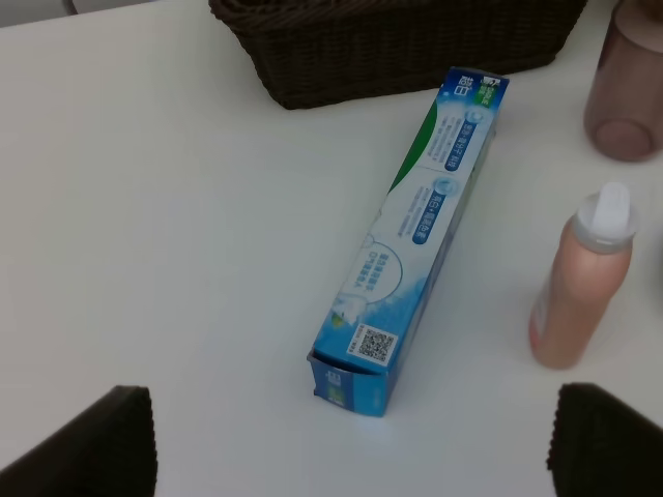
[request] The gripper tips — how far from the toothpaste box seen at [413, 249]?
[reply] 22.9 cm
